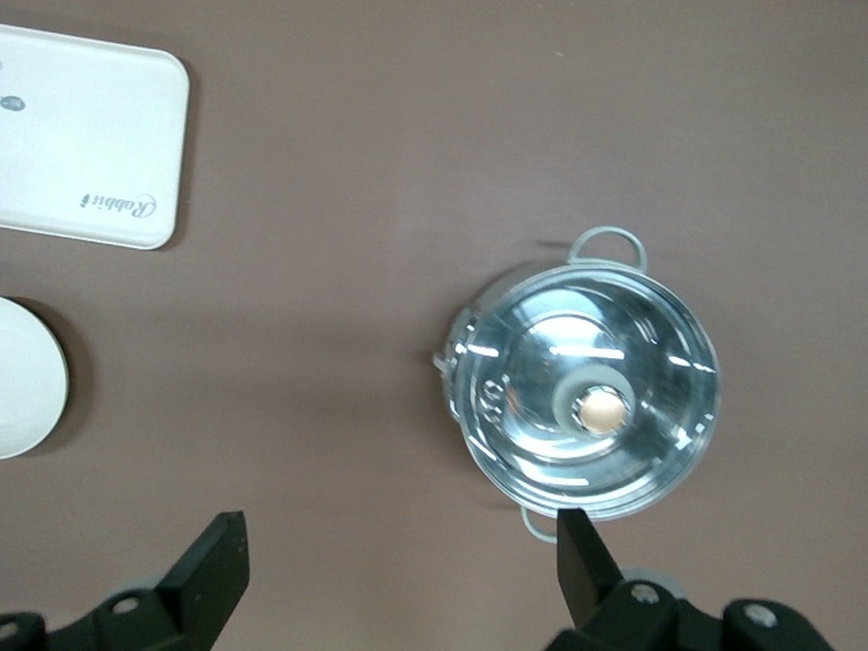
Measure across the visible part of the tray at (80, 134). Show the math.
True span ≈ 22.2 cm
Edges: (74, 238), (98, 41)
Apparent span = √((98 − 74)² + (238 − 41)²) = 198 px
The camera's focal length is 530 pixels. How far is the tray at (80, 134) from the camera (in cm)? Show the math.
Depth = focal length × true span / apparent span = 530 × 22.2 / 198 = 59.4 cm
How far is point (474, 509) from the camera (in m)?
0.63
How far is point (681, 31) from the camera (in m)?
0.57
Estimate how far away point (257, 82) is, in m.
0.58
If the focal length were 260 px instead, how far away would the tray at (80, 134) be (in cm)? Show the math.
Depth = focal length × true span / apparent span = 260 × 22.2 / 198 = 29.2 cm
